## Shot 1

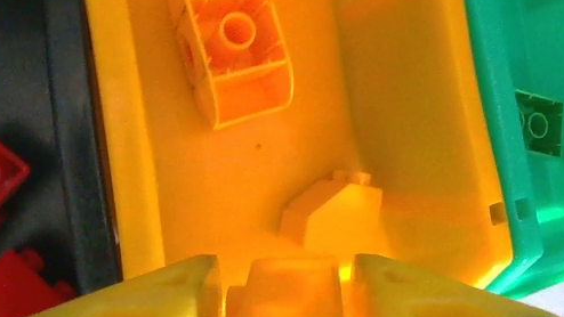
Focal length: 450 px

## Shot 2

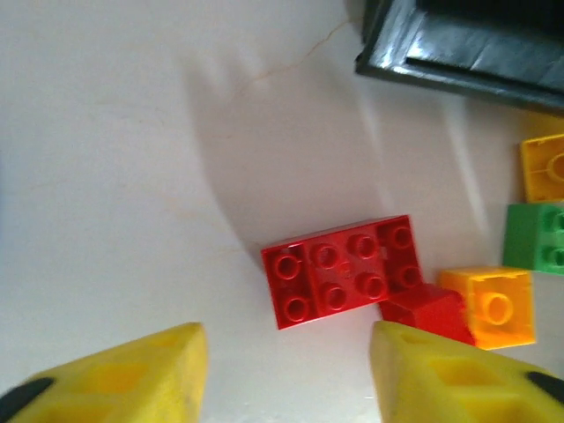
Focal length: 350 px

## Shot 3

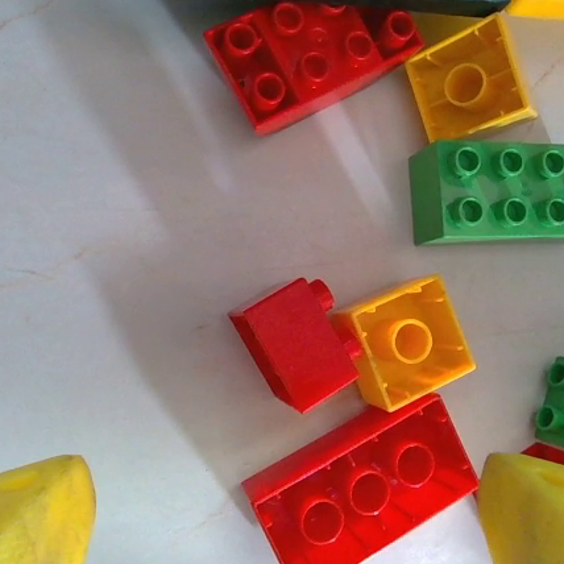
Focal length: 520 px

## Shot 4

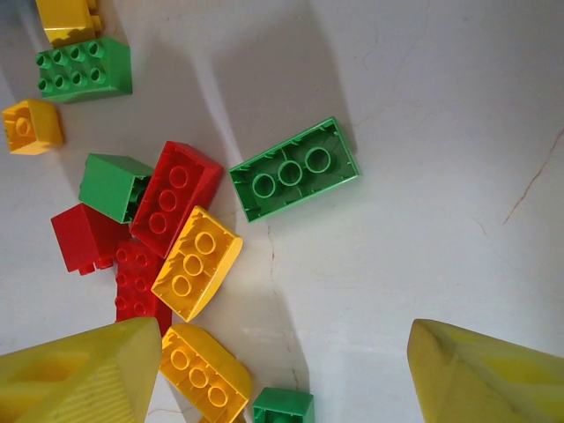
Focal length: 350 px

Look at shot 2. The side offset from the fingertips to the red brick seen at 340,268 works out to 21 mm to the right.
